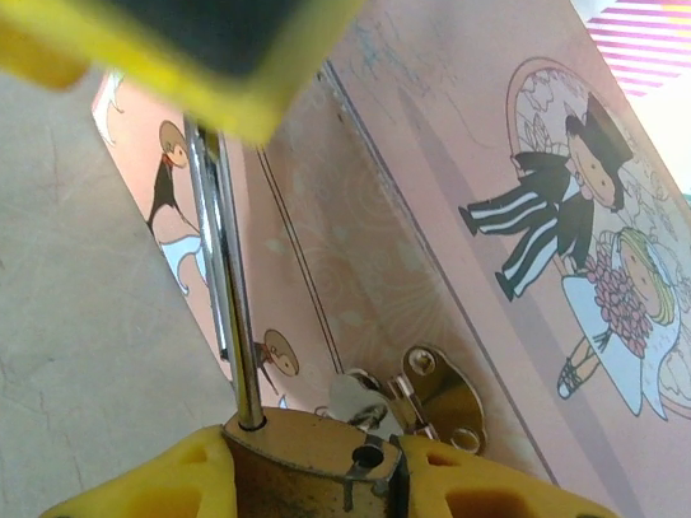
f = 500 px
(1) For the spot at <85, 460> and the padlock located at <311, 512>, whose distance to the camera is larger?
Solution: The spot at <85, 460> is the farther one.
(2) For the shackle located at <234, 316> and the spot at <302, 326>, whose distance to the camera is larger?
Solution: The spot at <302, 326> is the farther one.
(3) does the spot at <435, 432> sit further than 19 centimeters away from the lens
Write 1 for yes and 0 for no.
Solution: 0
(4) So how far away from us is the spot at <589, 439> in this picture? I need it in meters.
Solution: About 0.098 meters.
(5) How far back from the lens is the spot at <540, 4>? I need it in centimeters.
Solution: Looks like 18.3 centimeters.
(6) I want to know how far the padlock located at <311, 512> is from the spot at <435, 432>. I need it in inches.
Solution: 1.2 inches or so.
